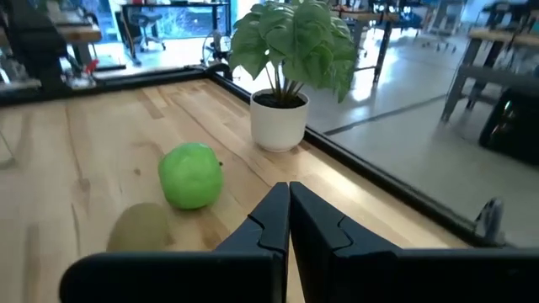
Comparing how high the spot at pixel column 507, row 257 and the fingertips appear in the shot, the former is lower.
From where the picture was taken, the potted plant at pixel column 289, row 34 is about 319 millimeters away.
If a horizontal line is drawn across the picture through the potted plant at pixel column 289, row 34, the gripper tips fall below it.
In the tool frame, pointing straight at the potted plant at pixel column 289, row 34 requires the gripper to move up.
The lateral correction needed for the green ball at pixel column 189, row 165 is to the left.
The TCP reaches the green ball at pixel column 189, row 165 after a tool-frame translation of 97 millimeters to the left, 67 millimeters down and 181 millimeters forward.
